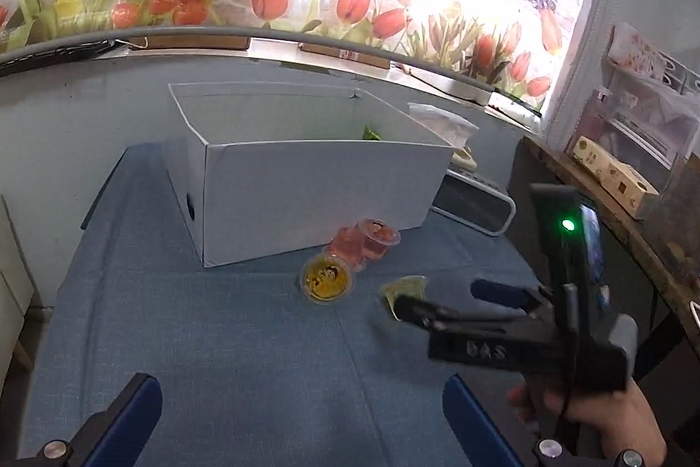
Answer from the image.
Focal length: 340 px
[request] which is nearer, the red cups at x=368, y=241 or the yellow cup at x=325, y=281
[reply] The yellow cup.
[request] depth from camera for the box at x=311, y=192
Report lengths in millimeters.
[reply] Around 300 mm.
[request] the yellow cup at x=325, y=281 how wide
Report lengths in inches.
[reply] Around 1.7 in.
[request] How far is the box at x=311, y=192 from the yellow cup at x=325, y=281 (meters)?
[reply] Around 0.081 m.
